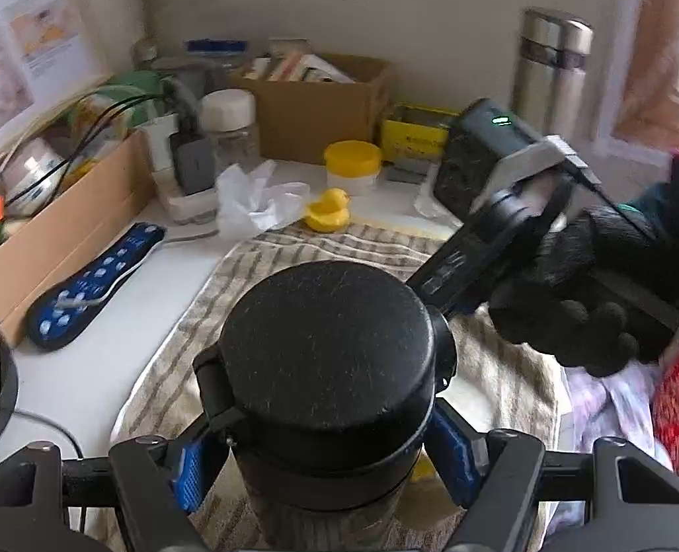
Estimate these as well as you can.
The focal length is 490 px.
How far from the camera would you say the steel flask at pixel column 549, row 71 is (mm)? 459
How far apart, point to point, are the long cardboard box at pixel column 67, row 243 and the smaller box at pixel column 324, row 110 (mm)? 334
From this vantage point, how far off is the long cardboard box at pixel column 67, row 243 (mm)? 441
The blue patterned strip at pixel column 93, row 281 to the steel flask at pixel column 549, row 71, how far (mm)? 512
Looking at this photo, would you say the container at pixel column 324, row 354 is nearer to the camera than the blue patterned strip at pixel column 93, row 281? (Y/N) Y
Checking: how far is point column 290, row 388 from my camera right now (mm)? 109
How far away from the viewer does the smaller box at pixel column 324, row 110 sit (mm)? 583
